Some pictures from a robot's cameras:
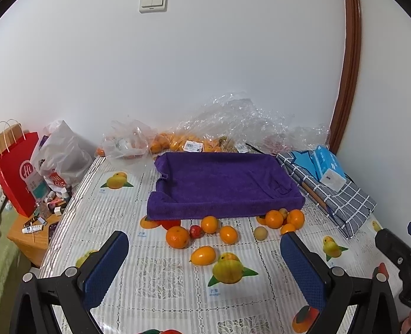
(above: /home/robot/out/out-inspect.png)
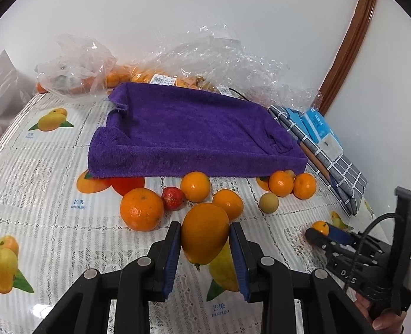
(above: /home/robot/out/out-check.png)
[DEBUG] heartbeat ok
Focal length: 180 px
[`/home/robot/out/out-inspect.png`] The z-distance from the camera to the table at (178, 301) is 21.4 centimetres.
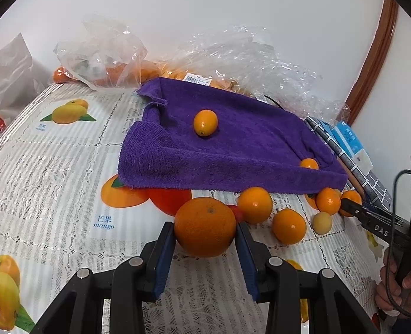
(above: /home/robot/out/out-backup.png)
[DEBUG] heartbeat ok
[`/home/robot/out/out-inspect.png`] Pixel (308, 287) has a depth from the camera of 6.4 centimetres.
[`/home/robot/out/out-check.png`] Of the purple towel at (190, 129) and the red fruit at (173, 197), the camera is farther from the purple towel.
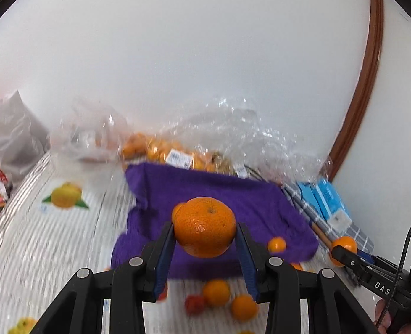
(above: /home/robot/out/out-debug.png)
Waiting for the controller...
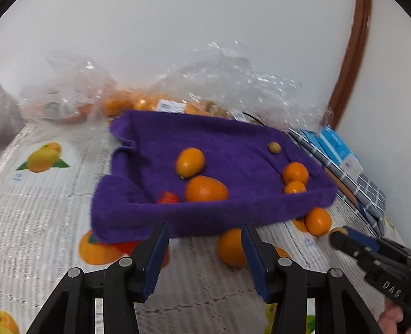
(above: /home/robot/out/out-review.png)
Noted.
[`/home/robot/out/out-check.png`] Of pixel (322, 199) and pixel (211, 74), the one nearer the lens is pixel (322, 199).
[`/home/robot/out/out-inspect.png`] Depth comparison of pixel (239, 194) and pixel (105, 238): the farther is pixel (239, 194).
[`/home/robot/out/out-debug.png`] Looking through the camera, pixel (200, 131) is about 47.5 centimetres away.
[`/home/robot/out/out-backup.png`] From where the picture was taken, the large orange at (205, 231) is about 10.2 centimetres away.
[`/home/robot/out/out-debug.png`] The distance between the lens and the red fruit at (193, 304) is 15.5 centimetres.
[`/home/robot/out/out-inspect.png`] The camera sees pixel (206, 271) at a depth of 26.4 centimetres.
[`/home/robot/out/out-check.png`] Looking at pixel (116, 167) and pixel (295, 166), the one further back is pixel (295, 166).
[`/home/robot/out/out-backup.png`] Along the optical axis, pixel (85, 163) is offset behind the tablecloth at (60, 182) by 2.6 centimetres.
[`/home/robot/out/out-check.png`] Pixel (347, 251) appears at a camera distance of 13.8 centimetres.
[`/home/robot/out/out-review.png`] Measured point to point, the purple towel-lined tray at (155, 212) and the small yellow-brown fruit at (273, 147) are 29.2 centimetres apart.
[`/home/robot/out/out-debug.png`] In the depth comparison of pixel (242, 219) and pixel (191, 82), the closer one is pixel (242, 219).
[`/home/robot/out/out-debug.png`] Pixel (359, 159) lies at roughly 55.1 centimetres from the camera.
